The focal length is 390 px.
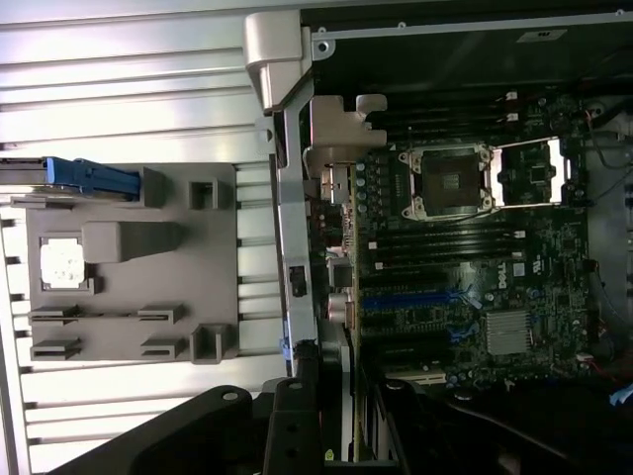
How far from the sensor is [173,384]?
1.385ft

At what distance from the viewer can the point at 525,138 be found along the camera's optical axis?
39.3 centimetres

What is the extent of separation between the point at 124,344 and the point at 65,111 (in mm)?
254

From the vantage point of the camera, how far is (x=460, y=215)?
15.51 inches

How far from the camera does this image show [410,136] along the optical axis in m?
0.389

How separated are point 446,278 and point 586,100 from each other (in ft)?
0.781

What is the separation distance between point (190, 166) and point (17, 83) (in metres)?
0.203

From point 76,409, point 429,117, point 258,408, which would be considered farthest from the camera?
point 76,409

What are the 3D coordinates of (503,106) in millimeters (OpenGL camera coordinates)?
(187, 135, -384)

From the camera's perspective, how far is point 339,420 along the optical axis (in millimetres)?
134

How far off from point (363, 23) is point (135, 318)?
0.332 metres

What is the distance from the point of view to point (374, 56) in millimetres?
280

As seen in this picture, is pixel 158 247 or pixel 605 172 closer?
pixel 158 247

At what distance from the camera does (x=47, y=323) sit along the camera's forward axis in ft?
1.262

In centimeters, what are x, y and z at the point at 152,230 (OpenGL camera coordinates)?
(-14.3, 1.1, -34.2)

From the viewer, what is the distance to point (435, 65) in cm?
31.8

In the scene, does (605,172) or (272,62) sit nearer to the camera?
(272,62)

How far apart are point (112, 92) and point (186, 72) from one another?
8.1cm

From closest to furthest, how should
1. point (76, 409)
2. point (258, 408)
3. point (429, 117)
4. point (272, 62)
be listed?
point (258, 408), point (272, 62), point (429, 117), point (76, 409)

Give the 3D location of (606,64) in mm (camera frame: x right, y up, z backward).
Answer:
(251, 153, -332)

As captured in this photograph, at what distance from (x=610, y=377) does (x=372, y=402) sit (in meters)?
0.418

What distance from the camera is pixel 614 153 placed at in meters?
0.406

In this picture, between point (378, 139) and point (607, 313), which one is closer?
point (378, 139)
